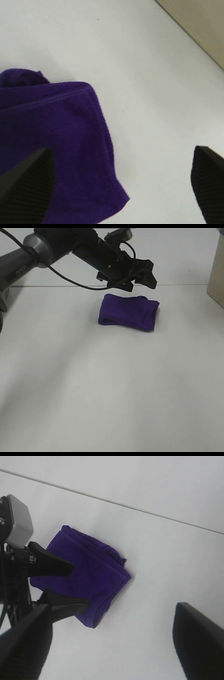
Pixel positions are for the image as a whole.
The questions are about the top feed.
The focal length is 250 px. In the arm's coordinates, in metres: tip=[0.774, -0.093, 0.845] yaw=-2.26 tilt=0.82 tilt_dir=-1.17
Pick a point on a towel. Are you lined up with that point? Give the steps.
Towel: at (29, 121)
Going straight down, the gripper lands at: (58, 174)
Error right in the picture ≈ -0.032 m
Error up in the picture ≈ 0.045 m
Picture right, in the arm's axes = (cos(yaw), sin(yaw)) = (cos(-2.26), sin(-2.26)) = (-0.636, -0.772)
Picture up, in the arm's axes = (-sin(yaw), cos(yaw)) = (0.772, -0.636)
Move = error right × picture right + error up × picture up = -0.032 × (-0.636, -0.772) + 0.045 × (0.772, -0.636) = (0.055, -0.004) m
New position = tip + move = (0.774, -0.093) + (0.055, -0.004) = (0.829, -0.097) m
Distance to move = √(0.055² + (-0.004)²) = 0.055 m
Lined up (within 0.02 m)? 0.055 ≥ 0.02, so no
